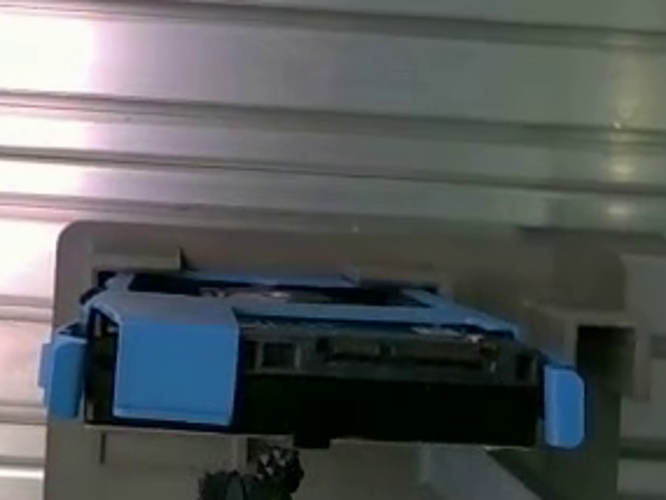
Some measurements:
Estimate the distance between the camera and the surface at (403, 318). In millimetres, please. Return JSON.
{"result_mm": 243}

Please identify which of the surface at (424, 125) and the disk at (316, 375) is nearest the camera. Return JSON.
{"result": "disk at (316, 375)"}

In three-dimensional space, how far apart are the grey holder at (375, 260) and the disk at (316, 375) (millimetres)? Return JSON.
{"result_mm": 159}

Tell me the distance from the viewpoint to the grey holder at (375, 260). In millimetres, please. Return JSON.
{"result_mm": 365}

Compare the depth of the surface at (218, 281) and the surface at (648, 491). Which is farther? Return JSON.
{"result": "surface at (648, 491)"}

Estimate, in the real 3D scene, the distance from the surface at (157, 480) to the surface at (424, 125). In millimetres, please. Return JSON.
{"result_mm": 169}

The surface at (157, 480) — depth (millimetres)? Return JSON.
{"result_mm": 349}

